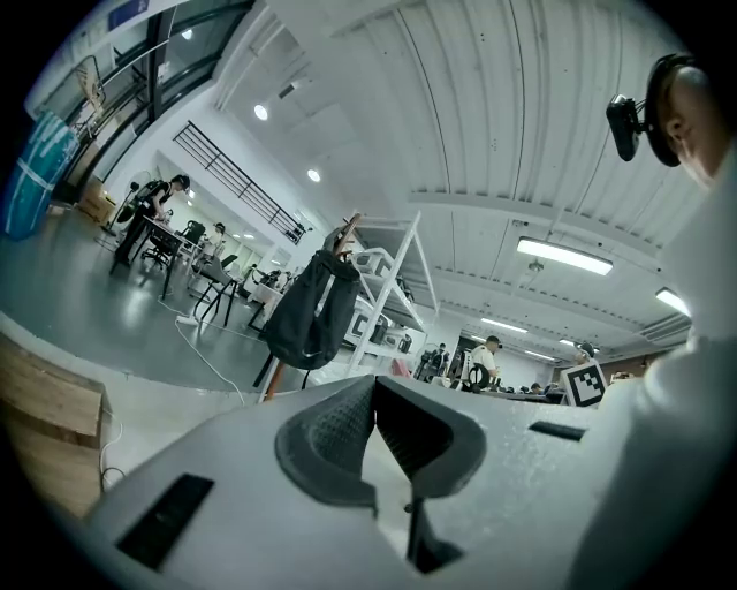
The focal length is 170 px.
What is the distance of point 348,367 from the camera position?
91.5 centimetres

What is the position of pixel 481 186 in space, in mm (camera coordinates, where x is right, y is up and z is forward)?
(1191, 1131, 1508)

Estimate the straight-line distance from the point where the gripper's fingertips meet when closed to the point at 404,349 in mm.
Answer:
2203

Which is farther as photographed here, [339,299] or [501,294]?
[501,294]

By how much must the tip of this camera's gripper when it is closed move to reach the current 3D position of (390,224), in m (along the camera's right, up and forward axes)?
(0.145, 0.564, 1.151)

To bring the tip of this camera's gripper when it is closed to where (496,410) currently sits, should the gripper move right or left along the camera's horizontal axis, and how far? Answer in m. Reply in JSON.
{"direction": "right", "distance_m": 0.044}

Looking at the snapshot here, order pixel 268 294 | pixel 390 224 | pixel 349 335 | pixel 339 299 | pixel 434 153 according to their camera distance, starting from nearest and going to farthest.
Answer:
pixel 339 299
pixel 349 335
pixel 390 224
pixel 434 153
pixel 268 294

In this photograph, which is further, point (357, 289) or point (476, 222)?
point (476, 222)

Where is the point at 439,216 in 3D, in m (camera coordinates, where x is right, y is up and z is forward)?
(0.960, 1.058, 2.231)

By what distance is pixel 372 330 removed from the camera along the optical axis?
98.8 centimetres

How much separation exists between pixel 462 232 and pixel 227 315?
3.526 m

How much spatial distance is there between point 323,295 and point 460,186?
191.3 centimetres

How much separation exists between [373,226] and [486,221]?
161.8 centimetres

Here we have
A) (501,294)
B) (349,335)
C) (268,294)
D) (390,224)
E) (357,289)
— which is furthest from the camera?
(501,294)

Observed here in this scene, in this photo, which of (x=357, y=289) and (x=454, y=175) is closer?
(x=357, y=289)

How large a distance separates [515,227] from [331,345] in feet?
7.978

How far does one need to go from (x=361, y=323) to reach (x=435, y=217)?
1946mm

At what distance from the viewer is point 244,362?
1.573 metres

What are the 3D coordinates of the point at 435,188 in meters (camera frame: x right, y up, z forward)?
(0.783, 1.241, 1.841)

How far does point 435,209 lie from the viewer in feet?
6.347

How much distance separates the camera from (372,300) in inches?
41.27

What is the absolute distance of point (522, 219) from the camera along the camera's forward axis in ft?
4.645

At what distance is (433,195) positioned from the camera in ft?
6.225

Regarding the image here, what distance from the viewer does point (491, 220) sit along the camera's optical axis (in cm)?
185.5

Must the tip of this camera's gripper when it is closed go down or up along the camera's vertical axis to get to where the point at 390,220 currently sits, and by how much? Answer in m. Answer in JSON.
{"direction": "up", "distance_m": 0.594}

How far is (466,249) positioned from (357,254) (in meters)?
2.186

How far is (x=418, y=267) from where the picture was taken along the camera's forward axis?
168.1 cm
